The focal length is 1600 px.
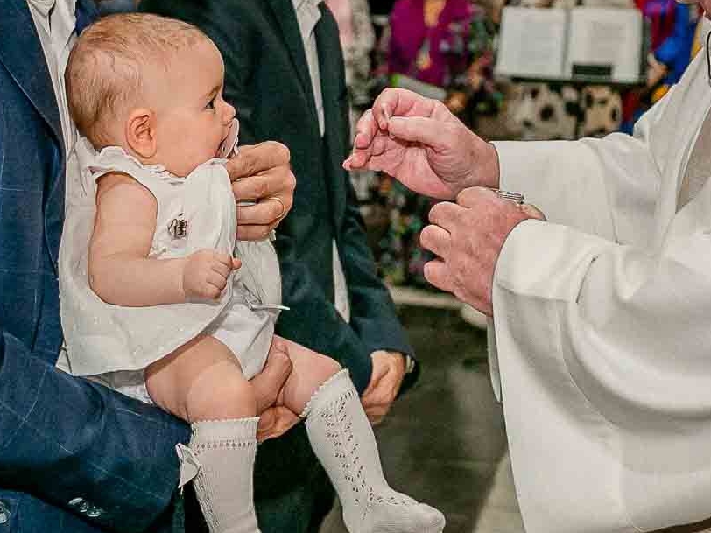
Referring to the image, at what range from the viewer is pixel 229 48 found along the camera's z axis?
248 centimetres

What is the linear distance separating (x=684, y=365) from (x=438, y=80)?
612 centimetres

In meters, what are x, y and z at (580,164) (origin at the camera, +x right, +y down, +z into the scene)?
(0.34, -0.16, 2.47)

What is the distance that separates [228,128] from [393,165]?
0.32m

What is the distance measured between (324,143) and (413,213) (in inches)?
202

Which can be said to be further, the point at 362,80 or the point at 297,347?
the point at 362,80

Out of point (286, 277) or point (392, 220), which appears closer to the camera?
point (286, 277)

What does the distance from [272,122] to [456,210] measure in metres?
0.62

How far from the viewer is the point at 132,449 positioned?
1.83 metres

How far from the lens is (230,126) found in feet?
7.39

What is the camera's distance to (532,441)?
189 centimetres

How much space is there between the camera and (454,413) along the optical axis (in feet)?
19.1

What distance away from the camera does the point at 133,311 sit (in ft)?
6.74

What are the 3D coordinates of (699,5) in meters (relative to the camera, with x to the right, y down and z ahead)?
(0.47, -0.36, 2.19)

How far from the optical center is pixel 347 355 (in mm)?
2477

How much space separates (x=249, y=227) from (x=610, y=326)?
0.65 metres

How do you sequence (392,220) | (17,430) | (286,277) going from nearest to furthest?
1. (17,430)
2. (286,277)
3. (392,220)

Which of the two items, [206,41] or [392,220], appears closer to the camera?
[206,41]

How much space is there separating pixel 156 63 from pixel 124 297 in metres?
0.33

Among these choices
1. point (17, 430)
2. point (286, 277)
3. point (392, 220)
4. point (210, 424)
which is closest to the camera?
point (17, 430)

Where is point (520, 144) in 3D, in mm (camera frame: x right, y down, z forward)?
(266, -197, 2589)

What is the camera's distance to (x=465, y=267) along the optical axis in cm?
200

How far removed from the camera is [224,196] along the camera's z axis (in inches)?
84.9
